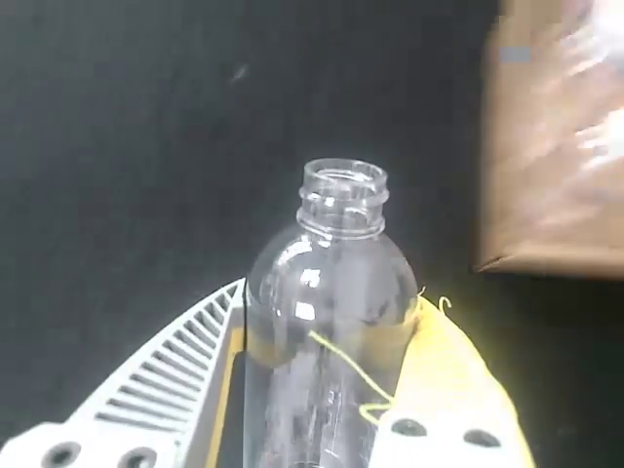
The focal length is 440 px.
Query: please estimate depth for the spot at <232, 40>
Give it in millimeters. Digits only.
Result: 332
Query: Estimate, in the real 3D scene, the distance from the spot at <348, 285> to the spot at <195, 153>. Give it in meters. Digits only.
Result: 0.237
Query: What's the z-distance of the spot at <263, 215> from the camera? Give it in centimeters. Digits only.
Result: 29.7
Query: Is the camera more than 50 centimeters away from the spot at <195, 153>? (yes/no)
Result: No.
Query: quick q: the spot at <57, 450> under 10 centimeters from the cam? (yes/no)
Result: Yes.
